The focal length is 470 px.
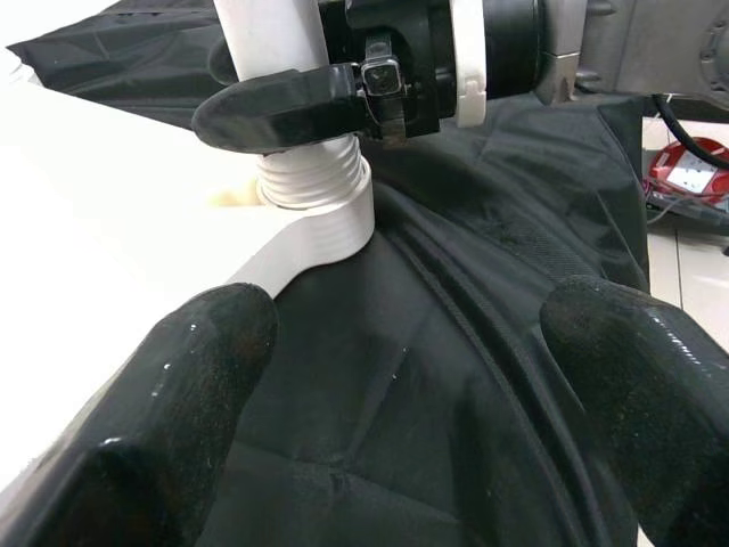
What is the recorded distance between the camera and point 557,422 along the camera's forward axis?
0.15 metres

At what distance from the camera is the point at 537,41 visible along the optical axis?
0.488 ft

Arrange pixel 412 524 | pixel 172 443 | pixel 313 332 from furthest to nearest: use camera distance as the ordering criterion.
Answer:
pixel 313 332 > pixel 412 524 > pixel 172 443

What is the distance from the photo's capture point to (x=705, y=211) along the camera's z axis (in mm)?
843

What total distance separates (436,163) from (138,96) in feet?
0.76

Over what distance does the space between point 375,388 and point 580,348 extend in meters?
0.10

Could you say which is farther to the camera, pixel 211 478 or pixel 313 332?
pixel 313 332

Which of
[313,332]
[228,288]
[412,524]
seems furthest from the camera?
[313,332]

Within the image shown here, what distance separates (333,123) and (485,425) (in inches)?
4.39

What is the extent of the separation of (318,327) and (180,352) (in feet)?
0.41

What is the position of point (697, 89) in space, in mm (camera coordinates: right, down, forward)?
(104, -58, 145)

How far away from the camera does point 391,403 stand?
0.541ft

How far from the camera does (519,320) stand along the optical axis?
0.596 feet

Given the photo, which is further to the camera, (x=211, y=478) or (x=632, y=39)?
(x=632, y=39)

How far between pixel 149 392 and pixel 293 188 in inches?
5.42

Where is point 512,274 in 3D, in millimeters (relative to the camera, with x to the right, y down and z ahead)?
(62, 1, 198)

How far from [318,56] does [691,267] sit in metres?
0.98

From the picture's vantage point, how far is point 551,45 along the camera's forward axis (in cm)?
14.9

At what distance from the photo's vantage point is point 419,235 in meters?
0.22

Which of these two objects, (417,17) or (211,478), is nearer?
(211,478)

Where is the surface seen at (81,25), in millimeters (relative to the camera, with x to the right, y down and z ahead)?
(-273, -236, 439)

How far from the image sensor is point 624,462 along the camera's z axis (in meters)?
0.07

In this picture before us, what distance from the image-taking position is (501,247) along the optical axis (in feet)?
0.68
